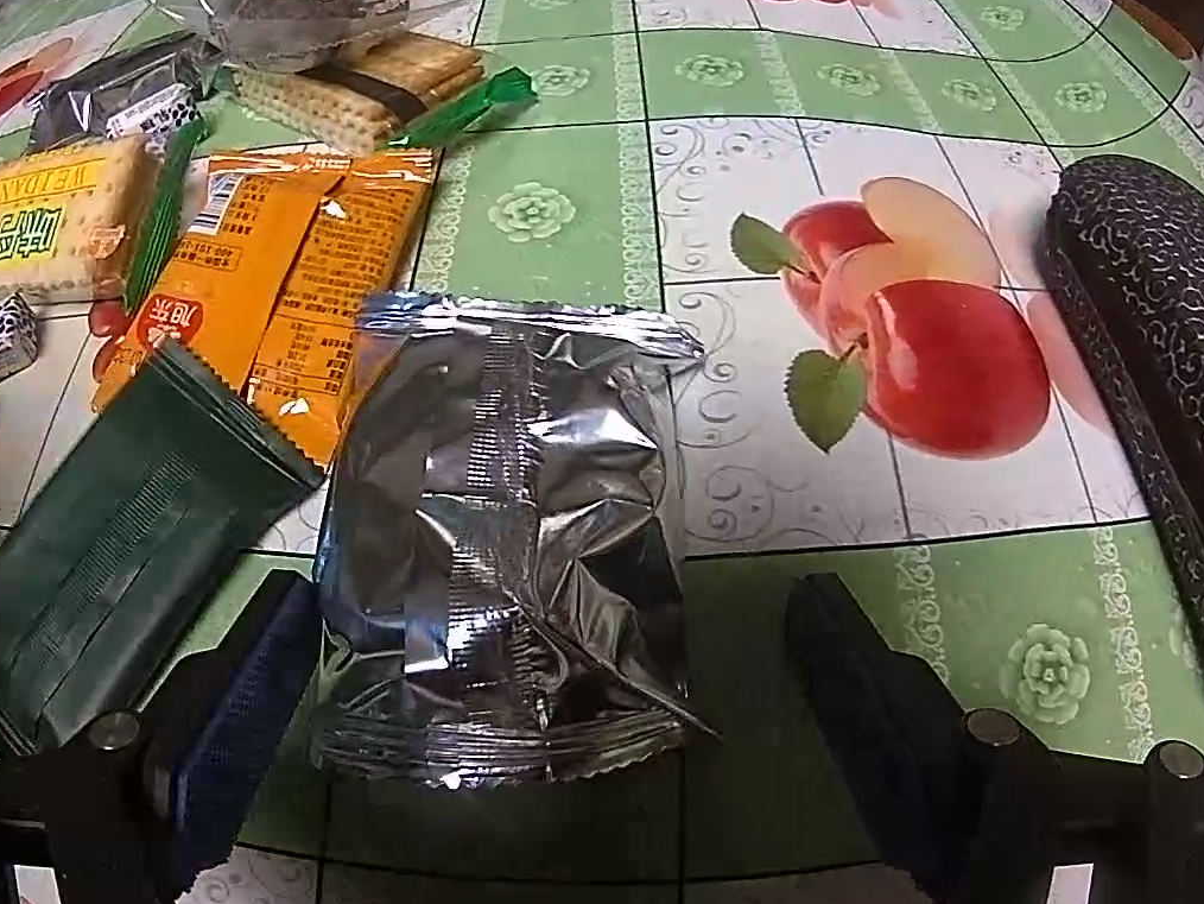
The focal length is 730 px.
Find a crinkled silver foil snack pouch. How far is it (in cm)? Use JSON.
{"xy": [511, 531], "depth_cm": 11.1}
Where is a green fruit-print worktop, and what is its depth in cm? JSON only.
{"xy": [772, 92], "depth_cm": 21.5}
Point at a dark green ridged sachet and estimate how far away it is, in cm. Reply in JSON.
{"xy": [131, 531], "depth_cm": 12.5}
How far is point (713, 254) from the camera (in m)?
0.17
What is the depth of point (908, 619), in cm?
11.8
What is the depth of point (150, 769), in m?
0.07
